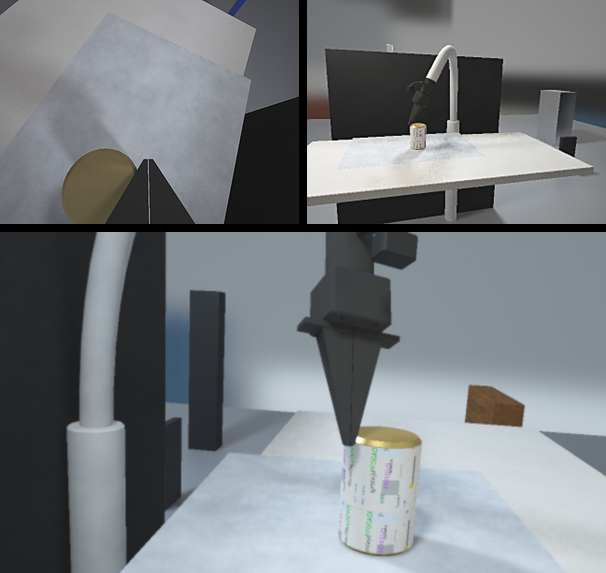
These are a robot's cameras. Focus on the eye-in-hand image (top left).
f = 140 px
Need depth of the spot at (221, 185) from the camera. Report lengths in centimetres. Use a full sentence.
The z-distance from the camera to the spot at (221, 185) is 26.1 cm.
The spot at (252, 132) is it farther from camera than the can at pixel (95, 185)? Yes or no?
yes
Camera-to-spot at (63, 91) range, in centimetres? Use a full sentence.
The spot at (63, 91) sits 26.1 cm from the camera.
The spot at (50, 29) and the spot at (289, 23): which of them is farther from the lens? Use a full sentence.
Seen from the camera, of the spot at (50, 29) and the spot at (289, 23) the further one is the spot at (289, 23).
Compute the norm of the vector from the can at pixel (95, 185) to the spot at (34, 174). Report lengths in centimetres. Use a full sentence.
The spot at (34, 174) lies at a distance from the can at pixel (95, 185) of about 15.9 cm.
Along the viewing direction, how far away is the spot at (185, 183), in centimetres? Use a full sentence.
Seen from the camera, the spot at (185, 183) lies at a depth of 25.1 cm.
